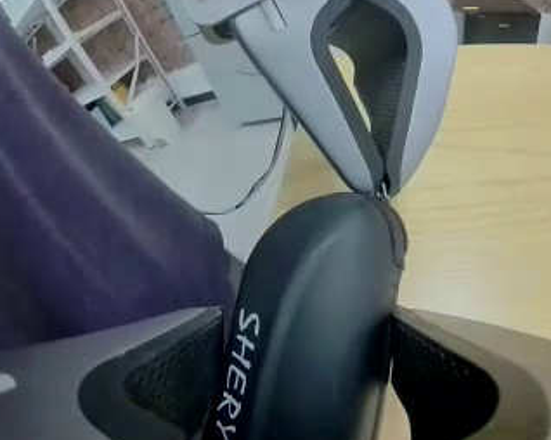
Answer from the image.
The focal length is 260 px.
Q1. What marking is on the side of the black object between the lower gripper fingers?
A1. White capital letters reading "SHERY"

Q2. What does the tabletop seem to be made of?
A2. It seems to be made of light-coloured wood or a wood-look laminate.

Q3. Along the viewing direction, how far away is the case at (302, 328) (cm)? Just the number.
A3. 7.8

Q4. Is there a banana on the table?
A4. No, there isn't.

